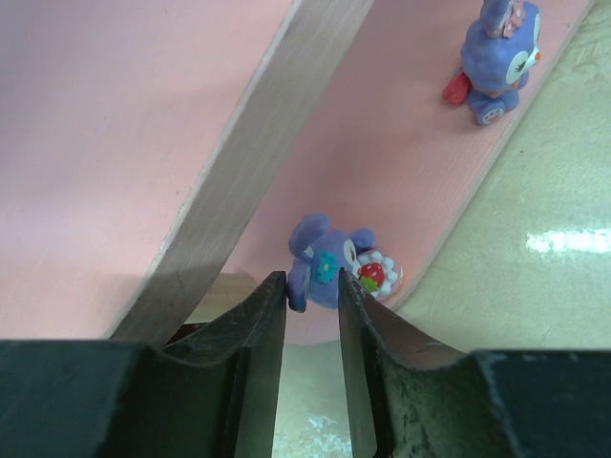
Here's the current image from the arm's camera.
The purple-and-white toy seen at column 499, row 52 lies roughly 119 mm from the fingertips.
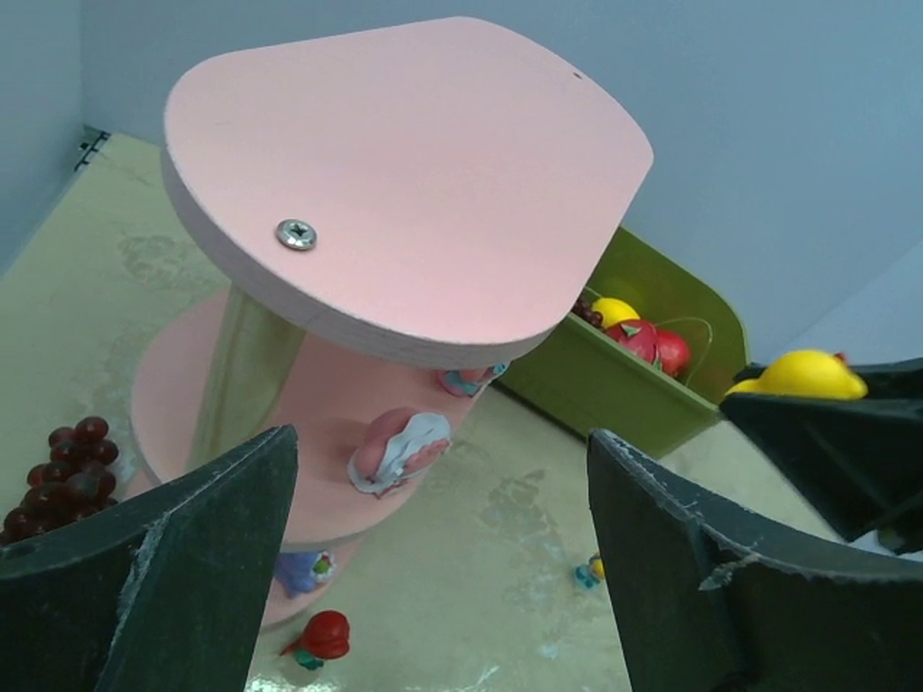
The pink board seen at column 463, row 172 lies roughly 156 mm from the fingertips.
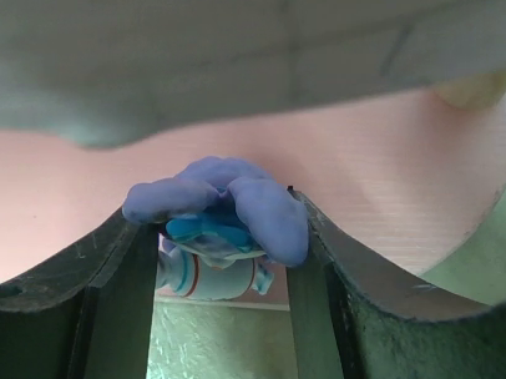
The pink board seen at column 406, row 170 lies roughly 75 mm from the fingertips.
